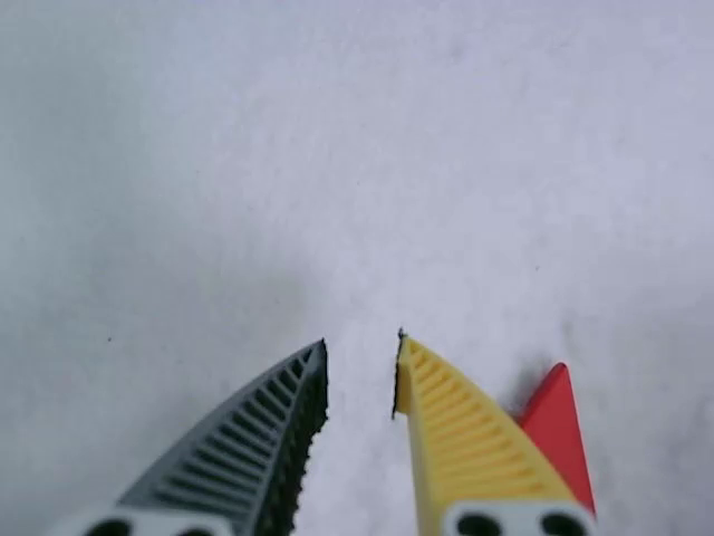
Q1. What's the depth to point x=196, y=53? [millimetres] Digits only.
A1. 191

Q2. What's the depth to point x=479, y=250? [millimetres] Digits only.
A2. 176

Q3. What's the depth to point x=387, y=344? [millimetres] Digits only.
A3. 168

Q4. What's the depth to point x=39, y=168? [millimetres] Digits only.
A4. 180

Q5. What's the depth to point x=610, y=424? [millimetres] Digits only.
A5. 163

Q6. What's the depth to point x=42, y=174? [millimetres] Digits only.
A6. 179

